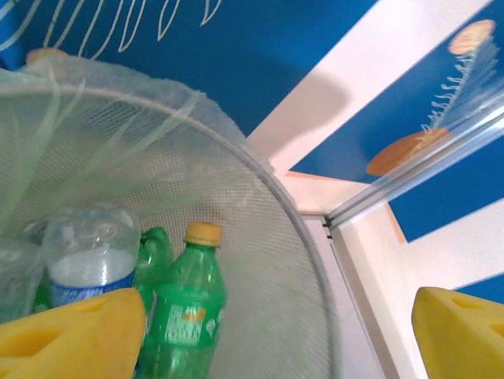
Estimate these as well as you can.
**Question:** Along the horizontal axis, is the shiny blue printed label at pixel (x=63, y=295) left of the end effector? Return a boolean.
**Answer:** True

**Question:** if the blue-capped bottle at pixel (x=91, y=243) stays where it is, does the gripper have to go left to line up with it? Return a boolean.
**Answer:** True

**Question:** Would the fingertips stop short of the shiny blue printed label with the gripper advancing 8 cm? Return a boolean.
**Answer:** True

